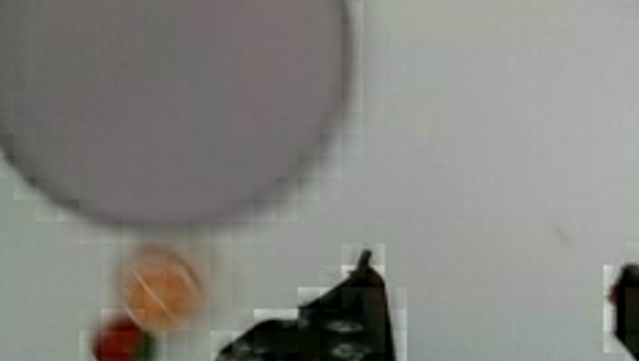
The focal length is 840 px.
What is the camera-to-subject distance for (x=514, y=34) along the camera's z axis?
56.0 centimetres

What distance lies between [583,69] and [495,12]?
71 mm

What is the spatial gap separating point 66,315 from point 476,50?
0.32m

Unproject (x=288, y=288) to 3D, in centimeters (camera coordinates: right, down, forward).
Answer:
(-2.1, 7.1, 56.0)

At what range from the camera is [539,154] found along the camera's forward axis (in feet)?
1.84

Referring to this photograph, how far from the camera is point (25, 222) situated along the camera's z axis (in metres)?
0.56

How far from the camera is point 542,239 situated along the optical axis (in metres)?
0.56

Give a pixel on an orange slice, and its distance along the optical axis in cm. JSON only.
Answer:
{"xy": [162, 288], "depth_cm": 55.8}

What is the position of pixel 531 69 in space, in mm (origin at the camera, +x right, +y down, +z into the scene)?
(143, -74, 561)

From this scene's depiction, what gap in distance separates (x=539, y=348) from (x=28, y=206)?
34.9 centimetres

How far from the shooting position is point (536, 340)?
22.17 inches

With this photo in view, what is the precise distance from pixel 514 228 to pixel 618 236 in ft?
0.23

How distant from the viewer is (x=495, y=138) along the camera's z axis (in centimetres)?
56.1

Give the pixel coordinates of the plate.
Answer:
[162,39]

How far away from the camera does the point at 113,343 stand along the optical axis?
558mm

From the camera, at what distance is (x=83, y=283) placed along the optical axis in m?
0.56
